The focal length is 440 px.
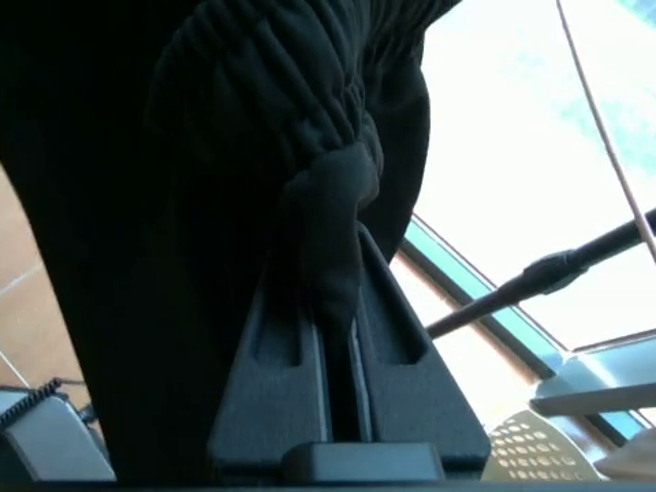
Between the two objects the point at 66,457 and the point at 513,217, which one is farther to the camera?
the point at 513,217

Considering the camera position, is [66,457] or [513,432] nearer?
[66,457]

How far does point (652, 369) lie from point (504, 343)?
364 millimetres

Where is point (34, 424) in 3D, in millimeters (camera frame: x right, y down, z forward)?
(-516, 315, 721)

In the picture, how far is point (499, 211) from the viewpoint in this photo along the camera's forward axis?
1296 mm

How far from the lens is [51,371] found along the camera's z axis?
3.073ft

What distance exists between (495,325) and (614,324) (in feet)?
0.911

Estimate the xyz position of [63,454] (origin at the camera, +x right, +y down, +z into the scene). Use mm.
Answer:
(-463, 367, 723)

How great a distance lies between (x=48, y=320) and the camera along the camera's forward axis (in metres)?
0.973

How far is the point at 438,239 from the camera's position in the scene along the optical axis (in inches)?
53.35

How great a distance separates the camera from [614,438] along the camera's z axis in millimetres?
1244

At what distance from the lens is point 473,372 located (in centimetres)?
123.9

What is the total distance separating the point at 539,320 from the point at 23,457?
1308 millimetres

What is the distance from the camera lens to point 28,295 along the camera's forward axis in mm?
979

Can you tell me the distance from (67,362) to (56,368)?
0.98 inches

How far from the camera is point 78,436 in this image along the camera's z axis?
74.2cm

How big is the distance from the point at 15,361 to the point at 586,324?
1.427 metres

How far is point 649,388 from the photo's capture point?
3.197 ft

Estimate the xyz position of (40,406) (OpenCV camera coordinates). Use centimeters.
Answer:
(-51.5, 28.8, 73.5)

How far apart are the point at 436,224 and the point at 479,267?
174 millimetres
